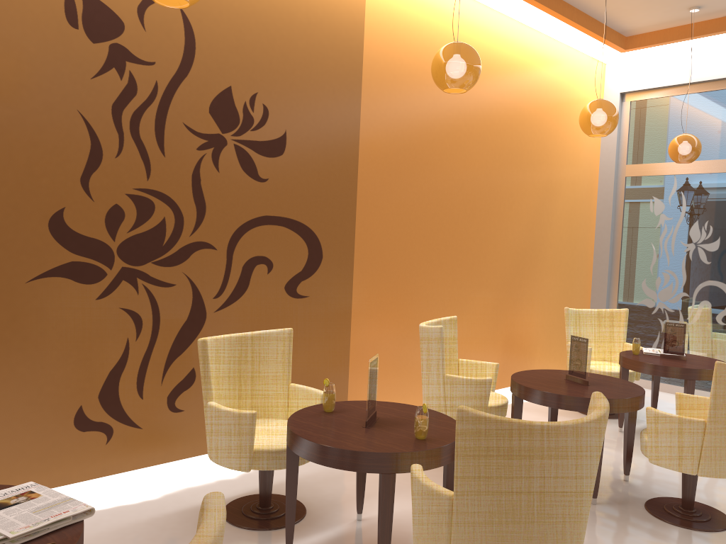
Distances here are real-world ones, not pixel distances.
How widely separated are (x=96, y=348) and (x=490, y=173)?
4042mm

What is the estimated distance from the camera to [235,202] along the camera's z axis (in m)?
4.26

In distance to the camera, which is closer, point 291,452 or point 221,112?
point 291,452

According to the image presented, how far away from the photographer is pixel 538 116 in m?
6.73

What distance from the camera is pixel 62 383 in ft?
11.7

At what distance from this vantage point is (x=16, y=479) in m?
3.44

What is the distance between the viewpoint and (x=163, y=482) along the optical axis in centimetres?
398

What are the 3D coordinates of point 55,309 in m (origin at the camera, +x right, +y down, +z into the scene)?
(-1.72, 0.21, 3.52)

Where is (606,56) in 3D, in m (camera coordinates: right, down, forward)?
(2.86, -2.53, 7.38)

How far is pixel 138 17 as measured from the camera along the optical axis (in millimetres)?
3725

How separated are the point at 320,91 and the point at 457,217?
190 cm

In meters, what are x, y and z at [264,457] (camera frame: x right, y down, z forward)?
(-0.52, 0.98, 3.32)

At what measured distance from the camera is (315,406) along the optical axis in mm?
3405

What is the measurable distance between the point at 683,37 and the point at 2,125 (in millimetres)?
6435

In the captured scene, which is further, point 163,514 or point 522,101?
point 522,101

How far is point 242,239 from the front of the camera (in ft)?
14.2

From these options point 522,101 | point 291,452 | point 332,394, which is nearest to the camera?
point 291,452

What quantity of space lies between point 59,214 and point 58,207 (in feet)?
0.13

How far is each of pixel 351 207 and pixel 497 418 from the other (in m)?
3.05

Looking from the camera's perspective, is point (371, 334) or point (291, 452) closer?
point (291, 452)

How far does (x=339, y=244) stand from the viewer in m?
4.92

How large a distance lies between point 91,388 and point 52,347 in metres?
0.34

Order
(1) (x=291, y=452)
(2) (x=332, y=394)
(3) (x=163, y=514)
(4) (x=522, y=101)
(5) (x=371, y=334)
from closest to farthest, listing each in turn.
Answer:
1. (1) (x=291, y=452)
2. (2) (x=332, y=394)
3. (3) (x=163, y=514)
4. (5) (x=371, y=334)
5. (4) (x=522, y=101)
